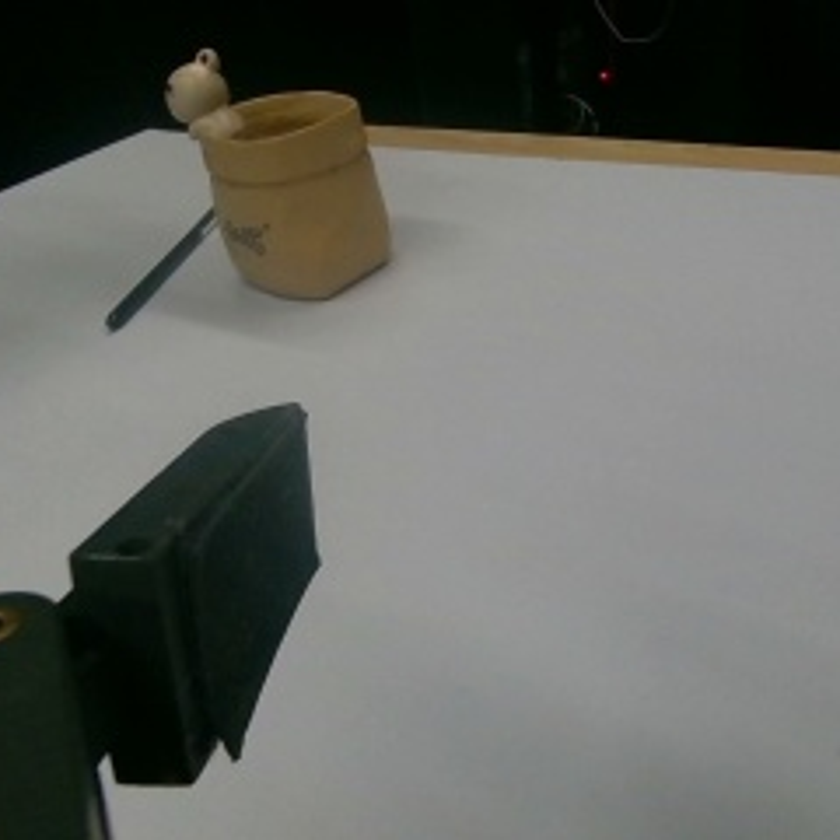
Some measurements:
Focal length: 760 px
A gripper closing on the tan pot at column 295, row 187 needs an opening of about 7cm.
From the look of it, the tan pot at column 295, row 187 is 32cm from the camera.
